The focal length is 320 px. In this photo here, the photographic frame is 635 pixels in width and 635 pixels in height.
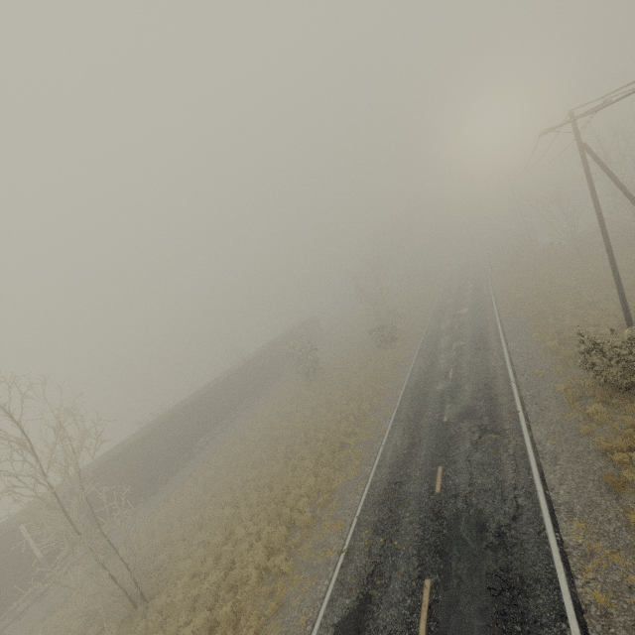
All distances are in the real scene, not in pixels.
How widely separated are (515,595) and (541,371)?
12.4 metres

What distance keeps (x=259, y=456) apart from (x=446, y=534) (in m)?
16.2

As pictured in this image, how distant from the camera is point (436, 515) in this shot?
12117mm

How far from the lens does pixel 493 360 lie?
847 inches

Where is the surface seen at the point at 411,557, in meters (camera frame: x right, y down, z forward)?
(3.25, 8.31, 11.02)

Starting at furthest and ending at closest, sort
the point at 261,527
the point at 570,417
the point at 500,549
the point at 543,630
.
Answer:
1. the point at 261,527
2. the point at 570,417
3. the point at 500,549
4. the point at 543,630

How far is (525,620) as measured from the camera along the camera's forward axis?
8.06m

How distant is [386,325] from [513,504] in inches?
1036

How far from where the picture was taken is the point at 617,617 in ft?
24.7

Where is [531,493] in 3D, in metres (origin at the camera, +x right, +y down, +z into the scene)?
(7.59, 6.25, 11.27)

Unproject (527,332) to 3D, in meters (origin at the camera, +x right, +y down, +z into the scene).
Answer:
(15.55, 1.14, 23.53)

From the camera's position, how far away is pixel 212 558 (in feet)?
51.8

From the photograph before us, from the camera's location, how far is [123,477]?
24453 mm

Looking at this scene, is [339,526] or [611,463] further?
[339,526]

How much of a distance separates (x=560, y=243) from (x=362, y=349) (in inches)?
1068

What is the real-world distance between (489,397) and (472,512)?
25.7 feet

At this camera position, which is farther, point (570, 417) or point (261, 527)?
point (261, 527)

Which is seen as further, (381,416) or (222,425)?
(222,425)

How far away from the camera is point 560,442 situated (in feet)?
42.7

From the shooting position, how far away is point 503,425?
15.2 m

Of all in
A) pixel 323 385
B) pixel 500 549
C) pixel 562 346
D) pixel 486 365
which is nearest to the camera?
pixel 500 549
